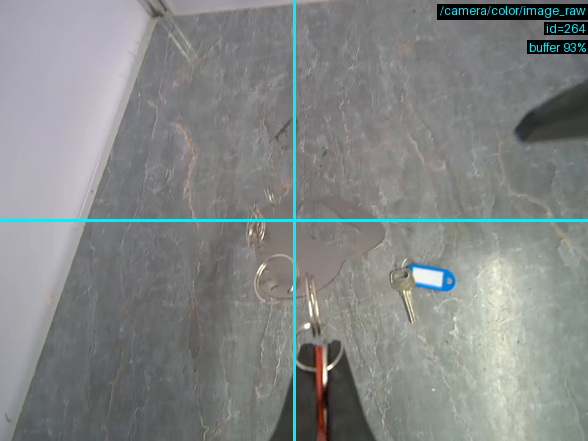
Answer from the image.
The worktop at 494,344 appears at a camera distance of 22.9 centimetres.
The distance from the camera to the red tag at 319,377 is 7.5 centimetres.
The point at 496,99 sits 28.8 centimetres from the camera.
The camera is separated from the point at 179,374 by 30.6 centimetres.
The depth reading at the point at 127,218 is 38.4 centimetres.
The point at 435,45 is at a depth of 33.0 centimetres.
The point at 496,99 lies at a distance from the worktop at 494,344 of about 27.1 centimetres.
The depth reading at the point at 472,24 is 32.4 centimetres.
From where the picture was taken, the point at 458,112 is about 29.7 centimetres away.
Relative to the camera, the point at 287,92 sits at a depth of 37.1 centimetres.
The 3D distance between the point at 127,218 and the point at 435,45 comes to 49.7 centimetres.
